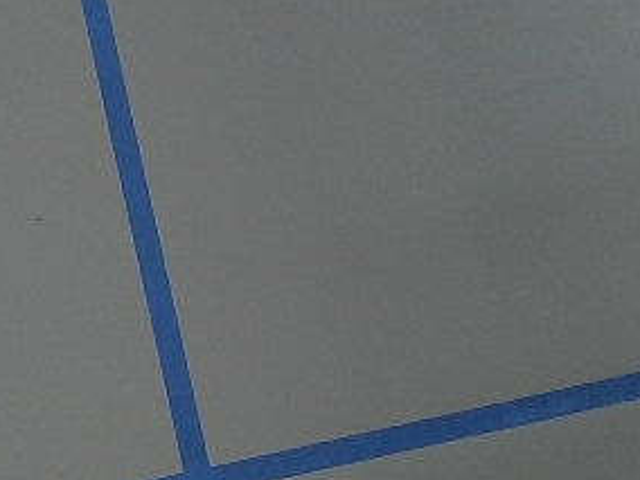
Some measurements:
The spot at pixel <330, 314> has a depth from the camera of 40.1 cm.
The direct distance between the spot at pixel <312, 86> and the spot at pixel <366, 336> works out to 10.2 cm.
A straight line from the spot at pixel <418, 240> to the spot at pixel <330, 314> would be 4.5 cm long.
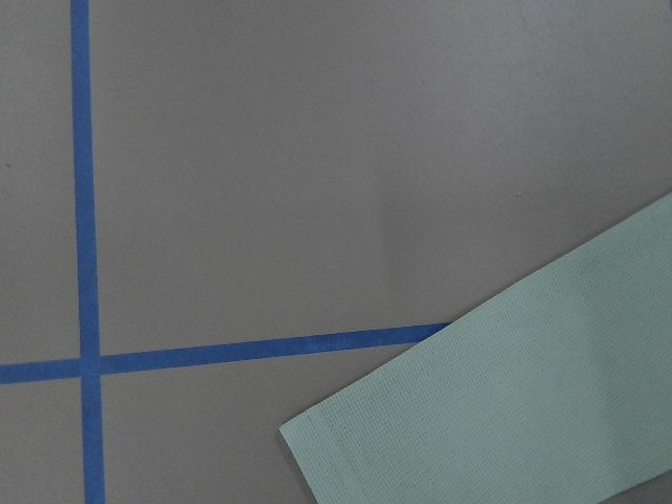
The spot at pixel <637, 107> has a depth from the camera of 32.9 cm.
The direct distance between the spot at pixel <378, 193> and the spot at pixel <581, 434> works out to 18.9 cm.
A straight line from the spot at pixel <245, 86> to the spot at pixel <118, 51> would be 7.6 cm long.
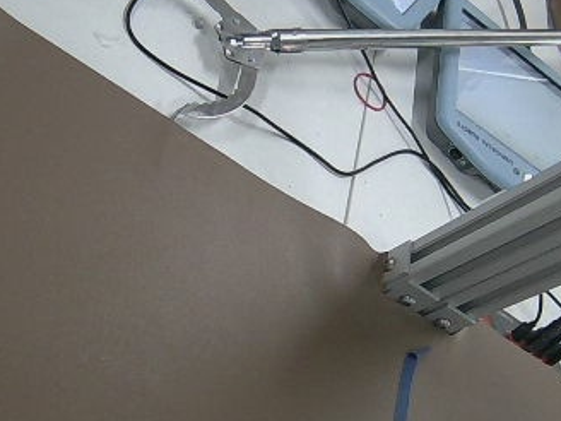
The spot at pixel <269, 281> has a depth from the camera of 45.8 cm.
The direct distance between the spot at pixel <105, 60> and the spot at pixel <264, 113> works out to 14.7 cm.
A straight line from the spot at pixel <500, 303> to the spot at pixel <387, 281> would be 7.0 cm long.
